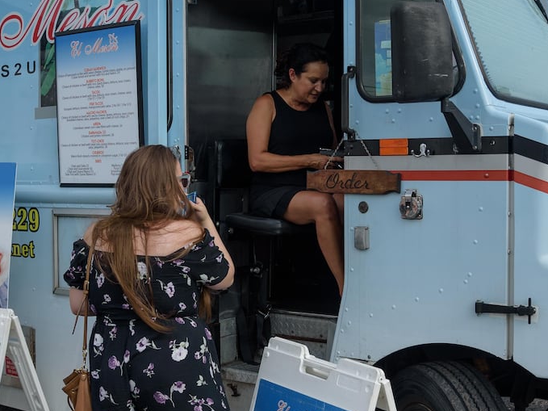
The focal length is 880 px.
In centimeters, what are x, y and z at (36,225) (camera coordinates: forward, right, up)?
(501, -133, -11)

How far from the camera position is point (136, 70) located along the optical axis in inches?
175

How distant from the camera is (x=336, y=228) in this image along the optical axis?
405cm

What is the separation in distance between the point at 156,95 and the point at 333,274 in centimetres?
124

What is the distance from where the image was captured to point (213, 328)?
4409 mm

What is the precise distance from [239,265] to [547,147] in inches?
78.5

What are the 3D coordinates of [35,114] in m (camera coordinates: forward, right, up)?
(5.03, -1.34, 0.51)

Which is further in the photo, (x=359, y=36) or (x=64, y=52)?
(x=64, y=52)

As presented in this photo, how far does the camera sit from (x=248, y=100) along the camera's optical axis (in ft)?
17.1

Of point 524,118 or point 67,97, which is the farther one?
point 67,97

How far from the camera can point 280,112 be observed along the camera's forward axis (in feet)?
14.8

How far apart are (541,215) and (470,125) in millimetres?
435

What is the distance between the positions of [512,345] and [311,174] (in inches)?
46.0

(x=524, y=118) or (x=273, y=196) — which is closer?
(x=524, y=118)

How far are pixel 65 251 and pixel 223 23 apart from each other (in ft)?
5.12

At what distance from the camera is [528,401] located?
3.66 m

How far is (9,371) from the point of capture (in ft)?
16.9

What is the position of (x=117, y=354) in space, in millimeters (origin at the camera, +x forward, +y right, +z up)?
(3229, -566, -539)

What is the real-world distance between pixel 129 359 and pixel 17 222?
2186 millimetres

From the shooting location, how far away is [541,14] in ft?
13.3

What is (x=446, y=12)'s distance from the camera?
134 inches
